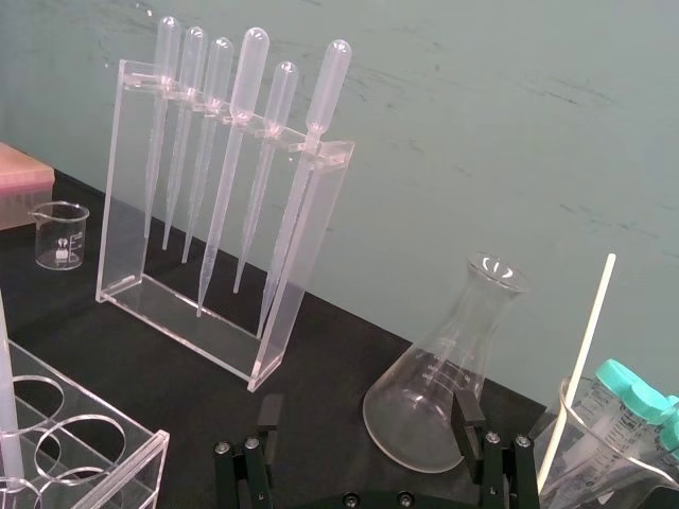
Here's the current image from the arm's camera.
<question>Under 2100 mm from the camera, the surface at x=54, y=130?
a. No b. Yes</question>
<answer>b</answer>
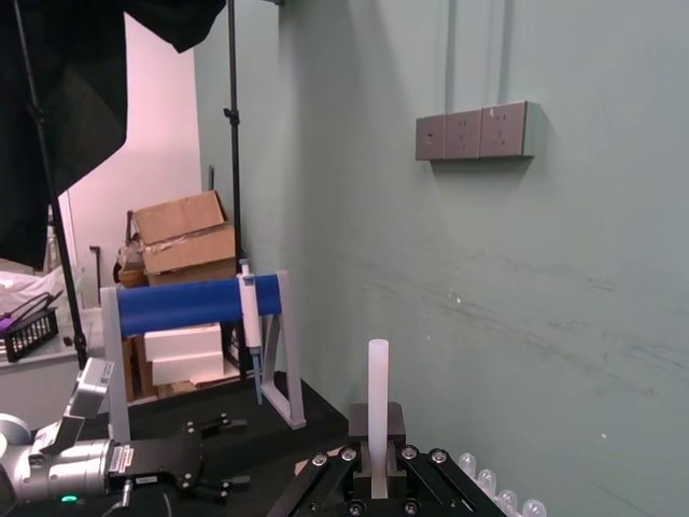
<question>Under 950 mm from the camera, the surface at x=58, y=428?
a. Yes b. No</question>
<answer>a</answer>
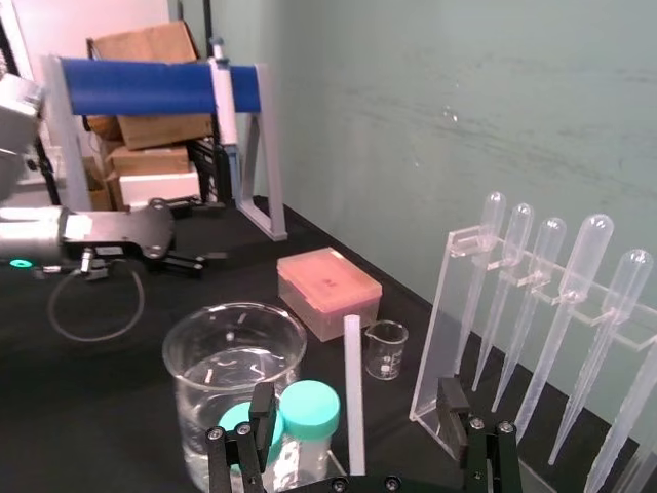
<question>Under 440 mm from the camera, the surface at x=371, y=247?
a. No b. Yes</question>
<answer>a</answer>
